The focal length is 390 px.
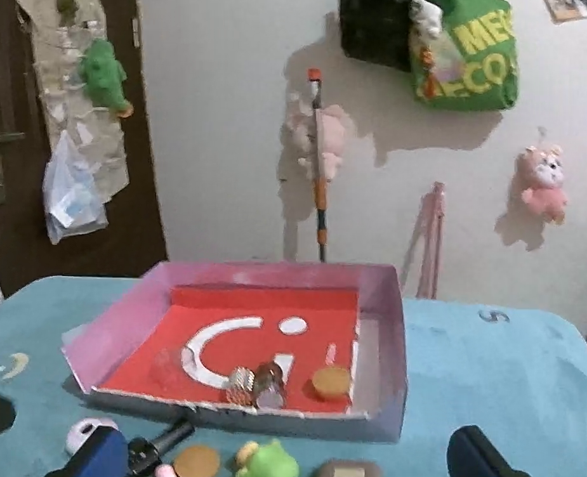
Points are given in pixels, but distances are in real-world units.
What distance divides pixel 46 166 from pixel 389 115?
104.6 cm

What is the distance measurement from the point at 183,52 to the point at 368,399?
1362 millimetres

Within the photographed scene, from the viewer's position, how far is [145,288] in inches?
18.44

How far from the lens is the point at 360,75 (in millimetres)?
1175

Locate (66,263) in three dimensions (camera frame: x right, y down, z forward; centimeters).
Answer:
(-68.4, 4.7, 103.6)

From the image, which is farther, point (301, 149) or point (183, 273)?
point (301, 149)

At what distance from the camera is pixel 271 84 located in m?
1.26

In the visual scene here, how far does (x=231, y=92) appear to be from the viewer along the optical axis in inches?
51.31

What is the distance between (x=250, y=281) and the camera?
498mm

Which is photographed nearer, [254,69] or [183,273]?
[183,273]

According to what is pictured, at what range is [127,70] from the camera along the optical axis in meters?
1.25

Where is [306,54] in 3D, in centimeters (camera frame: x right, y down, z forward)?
(4.3, -61.8, 119.7)

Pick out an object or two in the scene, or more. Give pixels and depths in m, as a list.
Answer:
- table (507,360): 0.369 m
- red tray (381,335): 0.435 m

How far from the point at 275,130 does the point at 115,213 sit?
61.6 cm

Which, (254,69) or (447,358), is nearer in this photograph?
(447,358)

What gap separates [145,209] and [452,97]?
3.748 feet

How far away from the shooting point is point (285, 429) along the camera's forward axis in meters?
0.29

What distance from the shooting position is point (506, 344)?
40.0 cm
